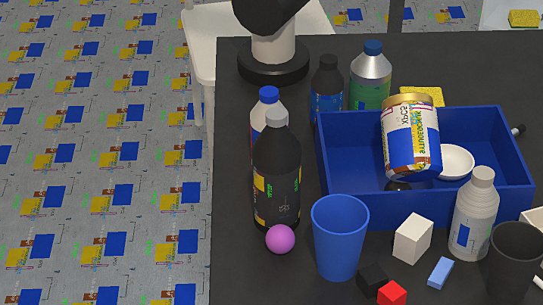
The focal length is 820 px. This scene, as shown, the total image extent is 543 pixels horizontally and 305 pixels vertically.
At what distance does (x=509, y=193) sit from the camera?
1184 millimetres

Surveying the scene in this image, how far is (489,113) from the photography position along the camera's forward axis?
1.335 meters

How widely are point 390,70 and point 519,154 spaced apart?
0.256 m

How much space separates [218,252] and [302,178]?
204 millimetres

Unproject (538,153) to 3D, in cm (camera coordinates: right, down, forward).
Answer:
(44.2, 0.1, 135.3)

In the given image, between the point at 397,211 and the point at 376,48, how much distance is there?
0.289 metres

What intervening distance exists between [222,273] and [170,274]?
1216 mm

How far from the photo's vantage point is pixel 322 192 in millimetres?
1259

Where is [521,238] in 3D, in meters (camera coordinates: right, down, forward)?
(0.337, 0.116, 1.099)

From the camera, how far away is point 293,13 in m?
1.435

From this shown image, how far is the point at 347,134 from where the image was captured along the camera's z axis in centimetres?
134.7

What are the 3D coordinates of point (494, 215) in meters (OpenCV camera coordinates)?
(0.307, 0.086, 1.123)

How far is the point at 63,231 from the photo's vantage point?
8.113 ft

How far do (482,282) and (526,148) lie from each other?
320 mm

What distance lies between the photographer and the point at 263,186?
1156 millimetres

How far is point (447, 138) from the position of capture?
1.364 meters

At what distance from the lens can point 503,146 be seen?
130.3cm
